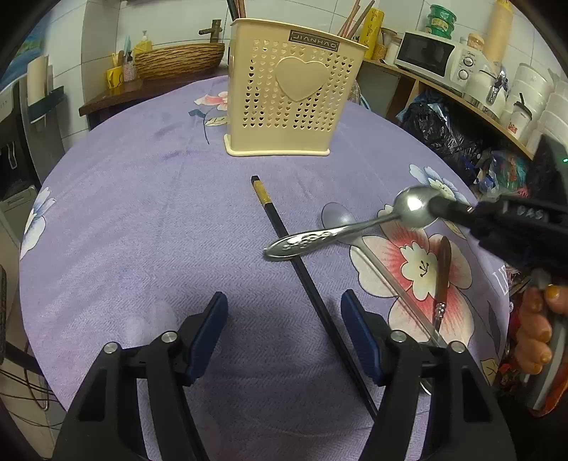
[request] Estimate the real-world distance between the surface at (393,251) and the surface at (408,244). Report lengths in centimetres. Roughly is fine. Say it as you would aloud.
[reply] three centimetres
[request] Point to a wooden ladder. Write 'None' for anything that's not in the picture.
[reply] None
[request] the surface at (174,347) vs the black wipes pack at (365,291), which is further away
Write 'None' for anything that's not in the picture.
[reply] None
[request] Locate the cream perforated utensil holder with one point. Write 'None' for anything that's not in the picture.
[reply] (295,89)
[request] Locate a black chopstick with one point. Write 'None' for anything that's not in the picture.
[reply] (302,277)
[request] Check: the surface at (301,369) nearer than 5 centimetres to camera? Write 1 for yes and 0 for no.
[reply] 0
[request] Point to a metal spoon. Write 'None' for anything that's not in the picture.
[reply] (355,227)
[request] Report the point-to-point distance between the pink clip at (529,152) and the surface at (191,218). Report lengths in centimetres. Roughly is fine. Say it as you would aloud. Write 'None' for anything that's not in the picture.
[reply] None
